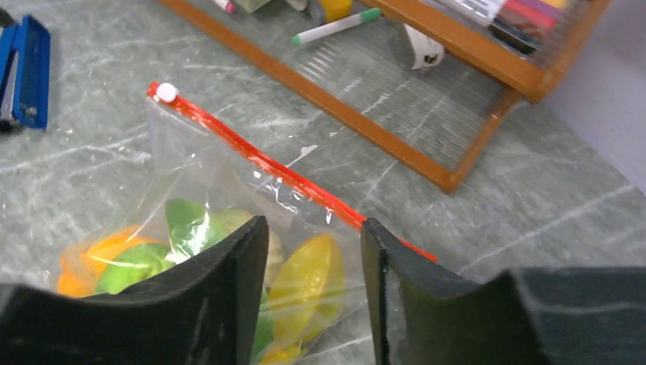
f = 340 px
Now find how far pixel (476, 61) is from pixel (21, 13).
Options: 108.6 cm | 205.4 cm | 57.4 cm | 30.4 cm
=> 57.4 cm
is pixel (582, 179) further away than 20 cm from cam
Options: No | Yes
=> Yes
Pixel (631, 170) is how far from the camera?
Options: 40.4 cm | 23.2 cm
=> 40.4 cm
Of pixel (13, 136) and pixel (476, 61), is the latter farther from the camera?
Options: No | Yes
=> No
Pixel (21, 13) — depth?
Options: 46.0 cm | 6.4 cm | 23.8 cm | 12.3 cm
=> 46.0 cm
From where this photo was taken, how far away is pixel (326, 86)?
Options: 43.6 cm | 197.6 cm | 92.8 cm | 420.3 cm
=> 43.6 cm
